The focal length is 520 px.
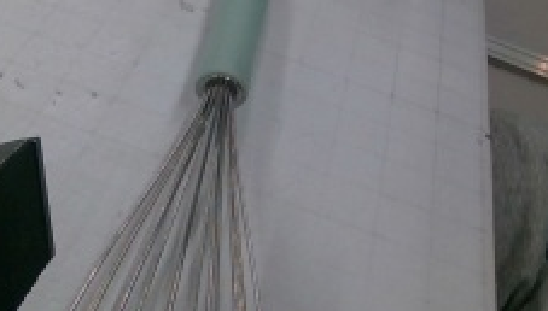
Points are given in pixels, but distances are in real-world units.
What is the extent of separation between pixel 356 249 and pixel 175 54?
11.9cm

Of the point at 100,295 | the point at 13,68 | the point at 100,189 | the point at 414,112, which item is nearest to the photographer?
the point at 100,295

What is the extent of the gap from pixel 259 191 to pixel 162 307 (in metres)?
0.059

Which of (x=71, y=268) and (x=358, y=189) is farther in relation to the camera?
(x=358, y=189)

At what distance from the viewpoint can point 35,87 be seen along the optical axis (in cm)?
20.9

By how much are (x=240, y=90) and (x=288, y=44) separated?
6.6 cm

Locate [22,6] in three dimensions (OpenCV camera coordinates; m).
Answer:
(-0.117, -0.070, 0.233)

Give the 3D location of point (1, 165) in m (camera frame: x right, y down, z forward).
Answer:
(-0.040, 0.001, 0.075)

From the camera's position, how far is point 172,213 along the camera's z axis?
7.56 inches

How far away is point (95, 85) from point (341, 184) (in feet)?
0.366

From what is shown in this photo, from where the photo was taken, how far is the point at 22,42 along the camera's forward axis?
8.71 inches

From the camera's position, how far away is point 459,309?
19.9cm

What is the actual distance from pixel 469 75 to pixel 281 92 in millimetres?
109

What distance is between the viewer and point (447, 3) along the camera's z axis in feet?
1.042

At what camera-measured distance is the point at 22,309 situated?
0.159 meters

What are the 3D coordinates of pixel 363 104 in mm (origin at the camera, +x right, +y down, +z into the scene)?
(42, -24, 249)

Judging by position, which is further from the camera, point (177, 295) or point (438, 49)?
point (438, 49)

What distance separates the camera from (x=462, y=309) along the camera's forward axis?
0.654 feet

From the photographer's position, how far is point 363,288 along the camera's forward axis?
0.636 ft

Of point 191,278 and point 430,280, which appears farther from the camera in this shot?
point 430,280

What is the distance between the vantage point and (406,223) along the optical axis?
0.216 meters

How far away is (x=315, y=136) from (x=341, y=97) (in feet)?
0.097

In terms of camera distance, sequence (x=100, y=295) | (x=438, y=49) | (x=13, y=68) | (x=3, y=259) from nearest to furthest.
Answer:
(x=3, y=259)
(x=100, y=295)
(x=13, y=68)
(x=438, y=49)
